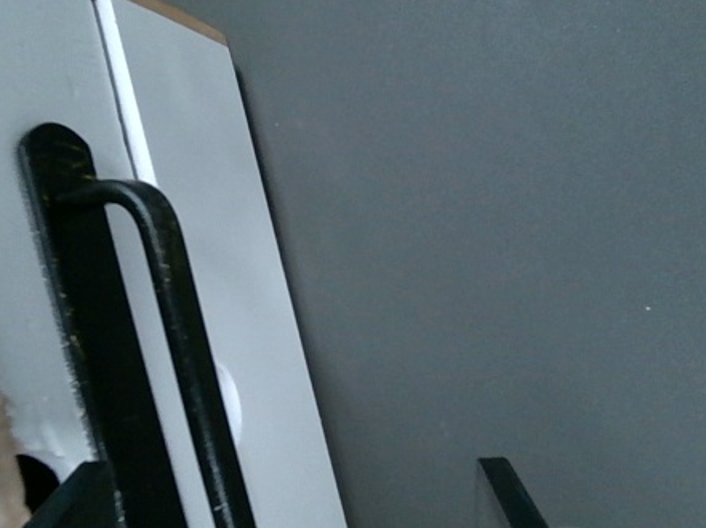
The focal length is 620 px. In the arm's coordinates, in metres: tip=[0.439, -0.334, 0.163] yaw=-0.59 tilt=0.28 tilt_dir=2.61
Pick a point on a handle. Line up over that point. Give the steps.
Handle: pixel (202, 399)
Where the gripper would land: (407, 350)
Offset right in the image: about -0.032 m
Offset up in the image: about 0.022 m (measured in the arm's xy plane; from this camera angle, the point appears below the landing spot)
Image right, in the arm's axes = (cos(yaw), sin(yaw)) = (cos(-0.59), sin(-0.59)) = (0.831, -0.556)
Image up, in the arm's axes = (-sin(yaw), cos(yaw)) = (0.556, 0.831)
Move = offset right * image right + offset up * image up = -0.032 * (0.831, -0.556) + 0.022 * (0.556, 0.831) = (-0.014, 0.036) m
Goal = tip + move = (0.439, -0.334) + (-0.014, 0.036) = (0.425, -0.298) m
Distance to move = sqrt((-0.014)^2 + 0.036^2) = 0.039 m
Already lined up (within 0.02 m)? 0.039 >= 0.02, so no
